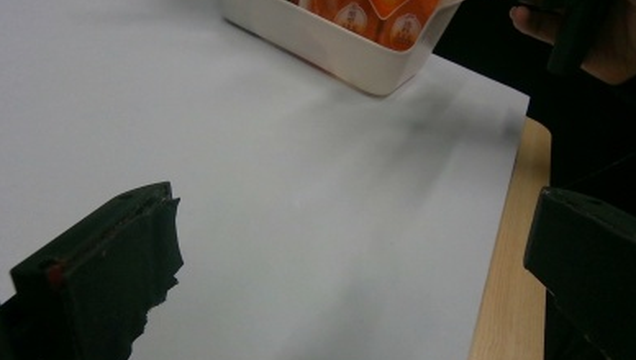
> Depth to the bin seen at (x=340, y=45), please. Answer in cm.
33.1 cm
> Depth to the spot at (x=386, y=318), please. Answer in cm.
17.6 cm
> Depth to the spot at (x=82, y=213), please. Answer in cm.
17.5 cm
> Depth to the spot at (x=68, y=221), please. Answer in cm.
17.0 cm
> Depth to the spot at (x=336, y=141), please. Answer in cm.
27.9 cm
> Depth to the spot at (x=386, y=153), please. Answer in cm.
28.6 cm
